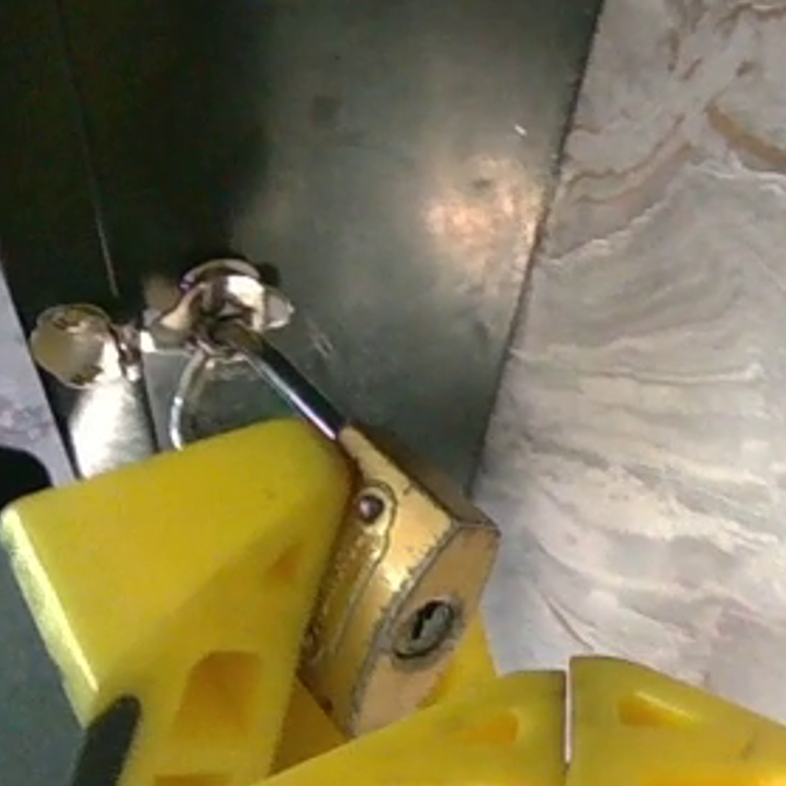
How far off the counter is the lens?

2.7 in

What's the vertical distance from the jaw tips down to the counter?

1.7 in

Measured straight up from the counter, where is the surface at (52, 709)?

3.4 in

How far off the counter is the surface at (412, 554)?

1.8 in

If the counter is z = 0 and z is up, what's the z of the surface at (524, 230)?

0.0 in

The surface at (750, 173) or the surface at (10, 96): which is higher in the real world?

The surface at (10, 96)

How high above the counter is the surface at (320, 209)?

1.6 in

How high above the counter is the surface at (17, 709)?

3.5 in

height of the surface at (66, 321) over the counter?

3.1 in

